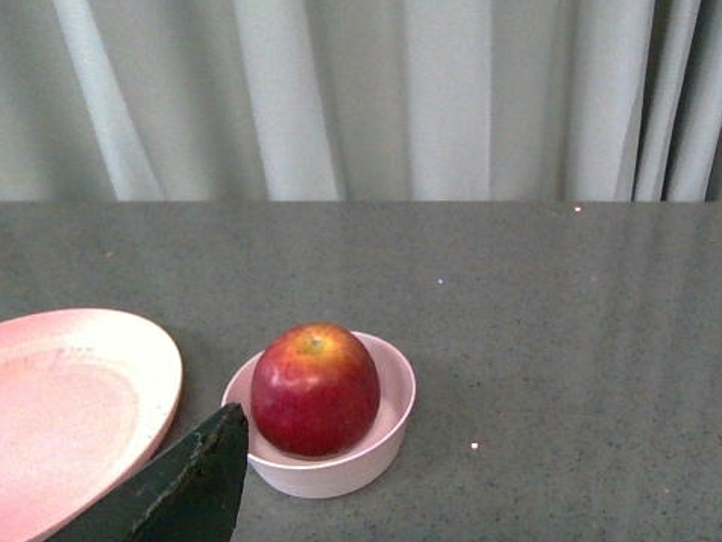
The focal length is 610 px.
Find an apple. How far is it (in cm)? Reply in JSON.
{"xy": [314, 380], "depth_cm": 34.3}
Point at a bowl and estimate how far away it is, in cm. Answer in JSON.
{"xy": [342, 474], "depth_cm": 35.3}
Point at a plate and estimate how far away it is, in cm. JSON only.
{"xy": [72, 390], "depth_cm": 43.9}
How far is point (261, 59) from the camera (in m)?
0.623
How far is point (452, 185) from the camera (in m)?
0.699
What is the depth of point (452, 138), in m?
0.666
